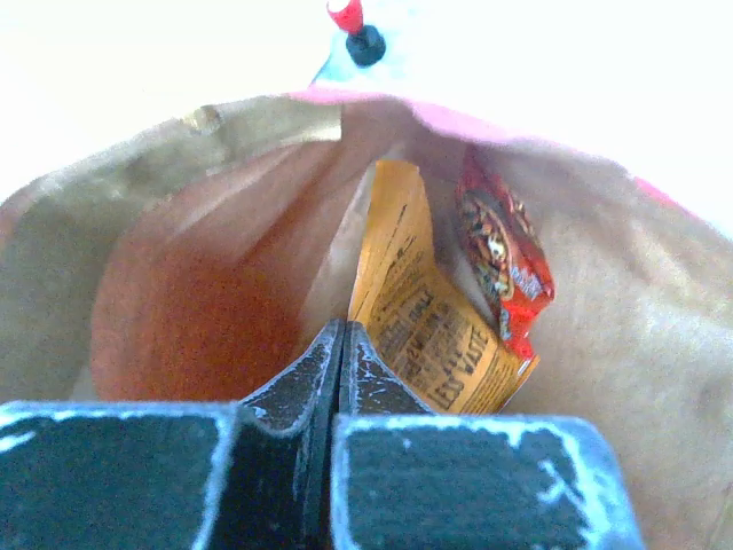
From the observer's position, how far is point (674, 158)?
1.140 feet

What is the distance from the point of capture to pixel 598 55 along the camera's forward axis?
0.39m

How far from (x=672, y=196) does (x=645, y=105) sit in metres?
0.08

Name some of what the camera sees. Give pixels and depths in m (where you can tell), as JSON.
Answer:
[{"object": "red snack packet", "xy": [504, 259]}, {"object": "red-capped black marker", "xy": [357, 32], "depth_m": 0.463}, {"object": "orange snack packet", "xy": [430, 327]}]

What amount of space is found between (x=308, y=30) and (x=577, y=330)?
416mm

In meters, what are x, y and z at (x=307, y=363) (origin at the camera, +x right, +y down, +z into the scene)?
(-0.013, 0.019, 0.101)

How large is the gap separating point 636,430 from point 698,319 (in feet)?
0.27

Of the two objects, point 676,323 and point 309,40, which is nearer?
point 676,323

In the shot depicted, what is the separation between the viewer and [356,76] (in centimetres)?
49.9

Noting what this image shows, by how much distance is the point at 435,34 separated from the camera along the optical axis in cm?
47.0

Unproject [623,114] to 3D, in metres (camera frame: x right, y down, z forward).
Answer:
(0.216, -0.137, 0.372)

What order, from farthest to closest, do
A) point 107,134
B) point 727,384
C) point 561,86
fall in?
point 107,134, point 561,86, point 727,384

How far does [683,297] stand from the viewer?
0.29 m

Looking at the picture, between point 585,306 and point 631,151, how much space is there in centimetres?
14.6

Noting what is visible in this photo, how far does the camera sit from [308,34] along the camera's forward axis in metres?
0.49

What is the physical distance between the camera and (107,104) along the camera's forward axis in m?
0.48

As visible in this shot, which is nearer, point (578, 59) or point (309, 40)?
point (578, 59)

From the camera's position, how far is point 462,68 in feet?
1.46
